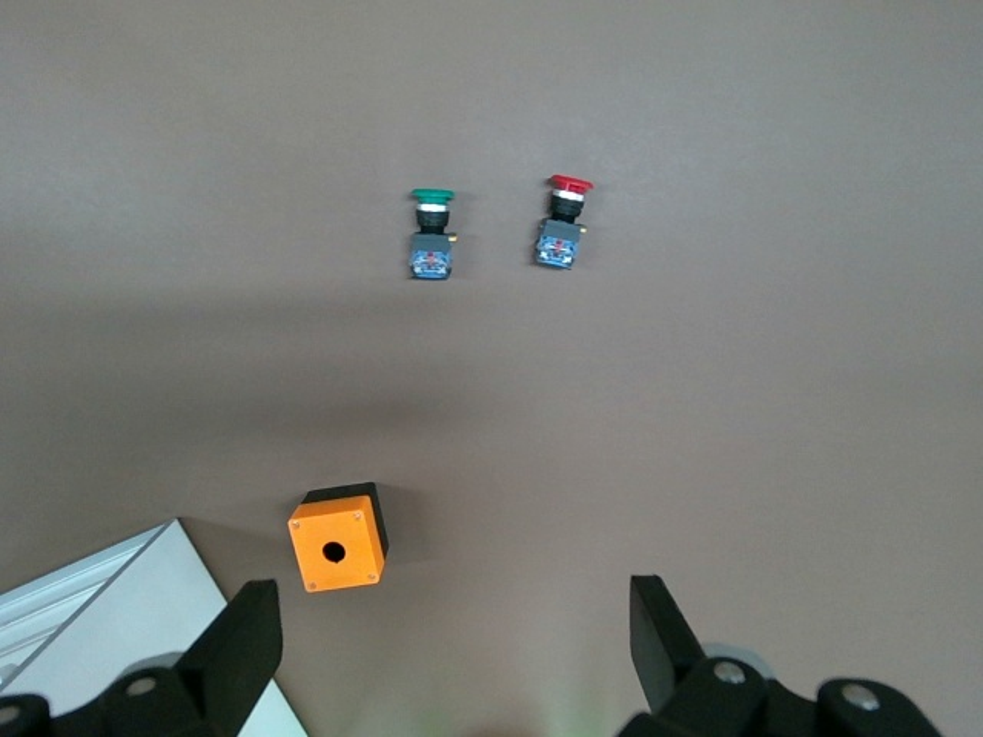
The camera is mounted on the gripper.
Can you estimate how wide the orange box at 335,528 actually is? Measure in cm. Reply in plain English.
I'd put it at 8.7 cm.
